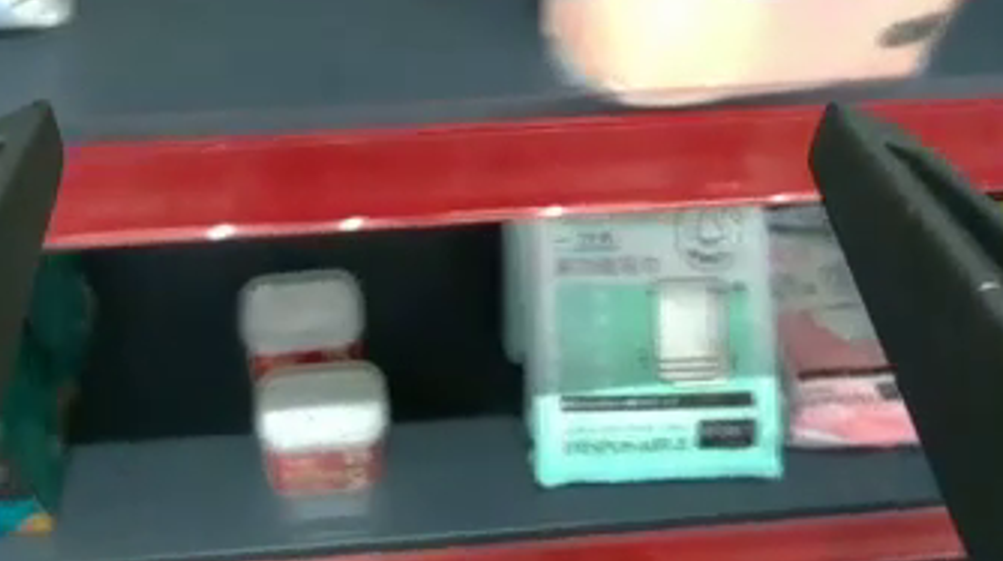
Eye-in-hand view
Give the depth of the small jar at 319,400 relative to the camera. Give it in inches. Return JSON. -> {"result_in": 24.9}
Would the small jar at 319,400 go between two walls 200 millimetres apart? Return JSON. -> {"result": true}
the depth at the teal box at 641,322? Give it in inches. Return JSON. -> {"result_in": 26.9}
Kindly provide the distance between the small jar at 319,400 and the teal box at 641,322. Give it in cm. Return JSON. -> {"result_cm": 23.2}
